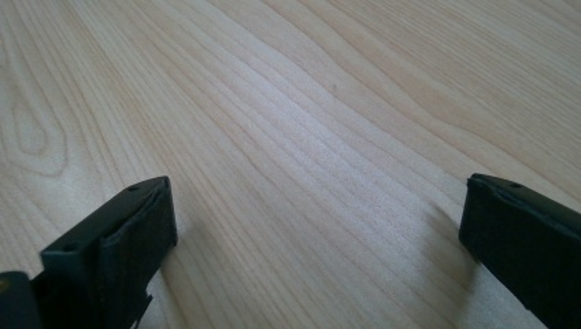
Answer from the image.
(1) How far back from the lens is pixel column 291, row 25, in centimetres?
Solution: Estimated at 14.7 cm.
(2) Could you check if pixel column 324, row 106 is closer to the camera than 8 cm?
Solution: No
(3) Relative to the camera, is pixel column 552, row 269 farther off than pixel column 465, row 258?
Solution: No
(4) If I'm looking through this camera, how far away is pixel column 414, row 270, in centimetres?
Solution: 9.6 cm or so.
(5) Between pixel column 432, row 118 and pixel column 465, row 258, how far is it, in centimetres?
Solution: Close to 5.6 cm.
(6) Please tell me the depth of pixel column 41, row 170 as seen from the camera. Report lengths in centimetres.
Solution: Estimated at 10.9 cm.
(7) Quick one: depth of pixel column 432, row 118, in centimetres?
Solution: About 12.3 cm.
